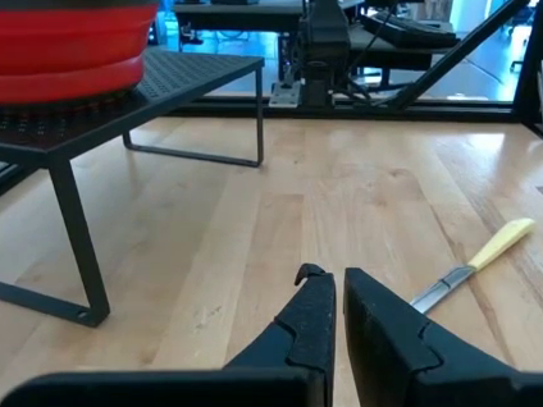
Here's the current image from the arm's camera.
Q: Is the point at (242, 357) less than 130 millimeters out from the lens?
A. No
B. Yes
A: B.
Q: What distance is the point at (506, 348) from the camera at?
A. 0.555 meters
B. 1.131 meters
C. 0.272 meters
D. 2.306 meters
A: C.
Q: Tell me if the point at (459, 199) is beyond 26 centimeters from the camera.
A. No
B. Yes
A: B.
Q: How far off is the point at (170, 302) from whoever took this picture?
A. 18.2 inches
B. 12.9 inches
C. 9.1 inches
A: B.
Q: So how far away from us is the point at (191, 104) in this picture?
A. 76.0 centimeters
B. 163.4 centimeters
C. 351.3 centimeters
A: A.
